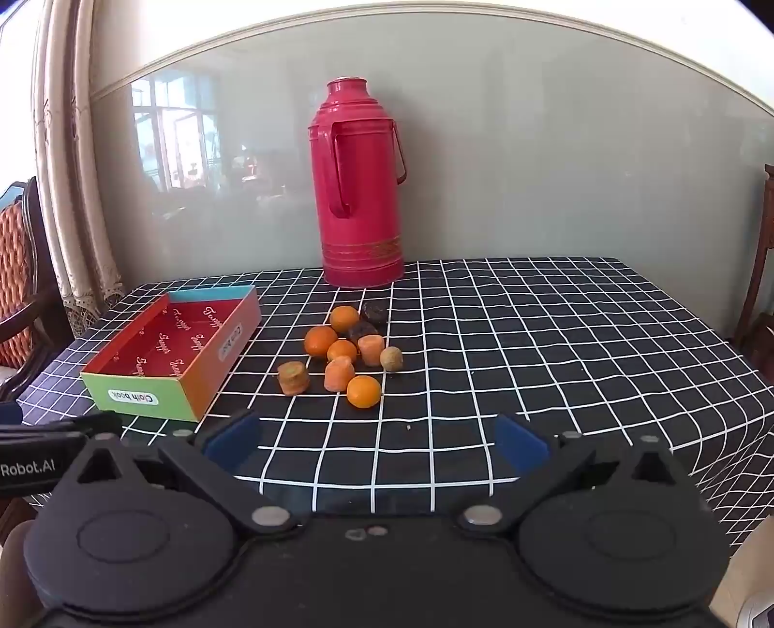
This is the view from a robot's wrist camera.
**Hit the box at (165,367) from its right side, as seen in the image: would it move toward the picture's middle?**
No

**With one ping from a sonar on the camera, would it pick up the echo off the orange at (364,391) before the one off the red thermos flask?**
Yes

**Trimming the picture strip by strip from its bottom, does the red thermos flask survive longer than the orange at (364,391)?**
Yes

**Compared with the orange at (364,391), is the red thermos flask the object that calls for a wider grip from the robot hand?**
Yes

**If you resized a life-size image of the red thermos flask to match the actual dimensions of the orange at (364,391), would you be enlarging it?**
No

**Would the orange at (364,391) need a longer hook than the red thermos flask to pull it in to the camera?**
No

